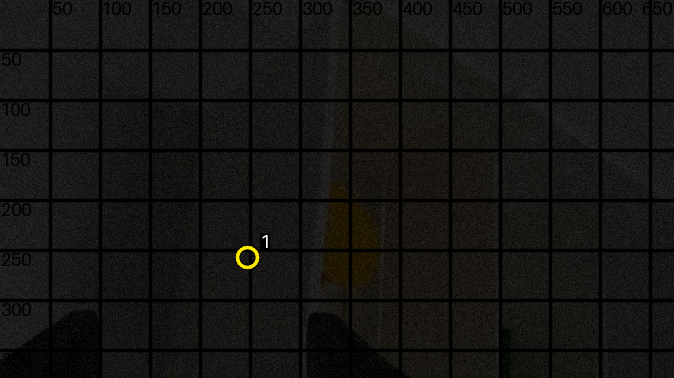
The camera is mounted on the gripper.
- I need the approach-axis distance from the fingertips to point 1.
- 0.059 meters
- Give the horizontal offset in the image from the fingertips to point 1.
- right 0.008 meters
